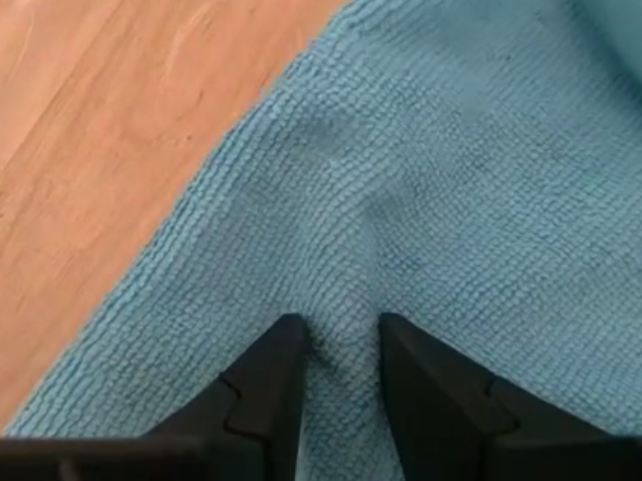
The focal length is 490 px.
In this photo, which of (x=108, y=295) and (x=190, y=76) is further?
(x=190, y=76)

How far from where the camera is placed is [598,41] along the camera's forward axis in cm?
12.2

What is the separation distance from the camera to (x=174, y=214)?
10.2 cm

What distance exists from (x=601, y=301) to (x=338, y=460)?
66 millimetres

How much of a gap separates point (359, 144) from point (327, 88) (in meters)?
0.01

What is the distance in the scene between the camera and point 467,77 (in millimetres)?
117

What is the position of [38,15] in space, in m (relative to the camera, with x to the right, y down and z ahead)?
(-0.074, -0.059, 0.125)

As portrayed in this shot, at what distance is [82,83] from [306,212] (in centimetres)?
6.8

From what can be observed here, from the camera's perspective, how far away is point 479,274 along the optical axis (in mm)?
108

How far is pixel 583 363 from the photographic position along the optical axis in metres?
0.11

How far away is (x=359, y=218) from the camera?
0.346 ft

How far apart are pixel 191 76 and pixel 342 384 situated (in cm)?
8.3

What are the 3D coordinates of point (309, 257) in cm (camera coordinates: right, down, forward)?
(-0.3, 0.4, 10.3)

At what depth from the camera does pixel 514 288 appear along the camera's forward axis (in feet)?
0.35

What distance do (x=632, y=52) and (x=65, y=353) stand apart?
143mm

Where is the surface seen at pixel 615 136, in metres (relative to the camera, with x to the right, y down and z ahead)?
(0.068, -0.024, 0.117)

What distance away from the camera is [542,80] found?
0.392ft

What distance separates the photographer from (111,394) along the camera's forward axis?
0.10 metres

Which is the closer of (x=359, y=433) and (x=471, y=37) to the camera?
(x=359, y=433)

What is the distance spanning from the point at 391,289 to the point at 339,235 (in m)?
0.02
